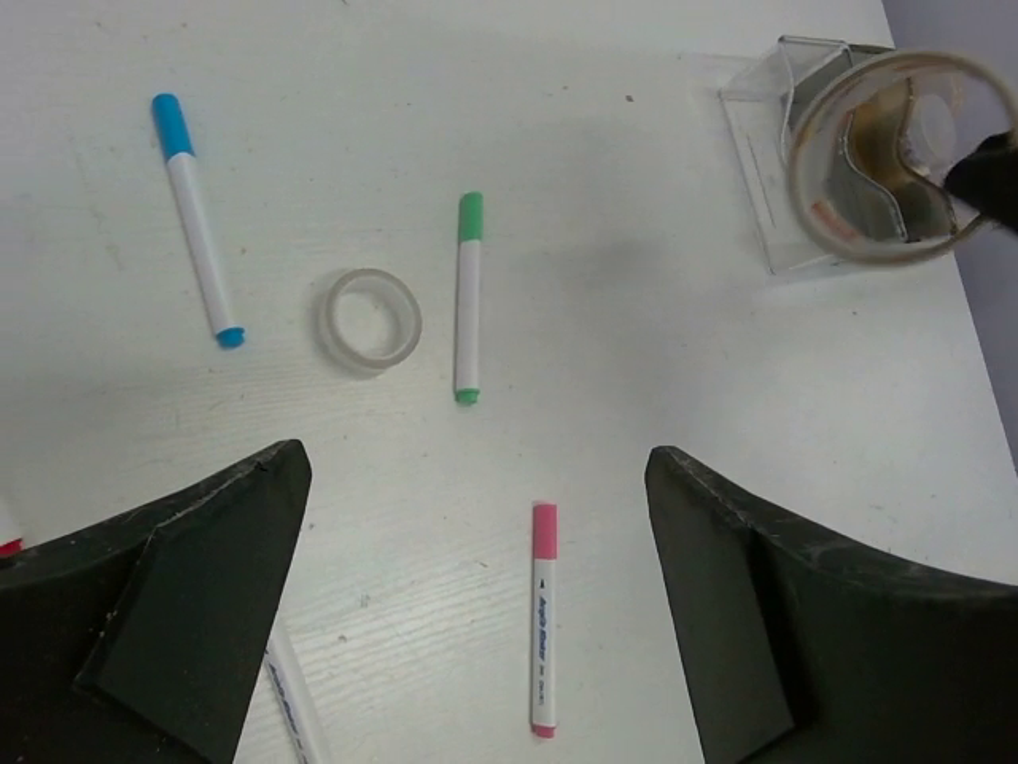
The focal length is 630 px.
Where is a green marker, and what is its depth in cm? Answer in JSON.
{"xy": [470, 296], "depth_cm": 34.9}
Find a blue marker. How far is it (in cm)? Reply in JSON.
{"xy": [199, 217], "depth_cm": 28.8}
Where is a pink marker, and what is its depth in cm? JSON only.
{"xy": [544, 618], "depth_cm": 34.1}
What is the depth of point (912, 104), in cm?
51.7
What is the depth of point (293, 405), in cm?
30.3
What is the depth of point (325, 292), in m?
0.319
